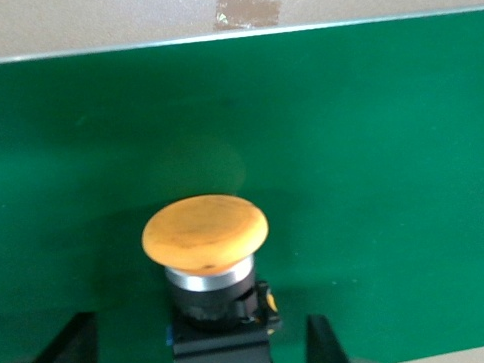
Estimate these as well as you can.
**What width must the gripper clear to close on the yellow-capped button @ [198, 235]? No need to be exact. Don't use digits.**
three centimetres

**Tell me how long the yellow-capped button @ [198, 235] is, end to end. No need to be exact. Don't use digits.**
four centimetres

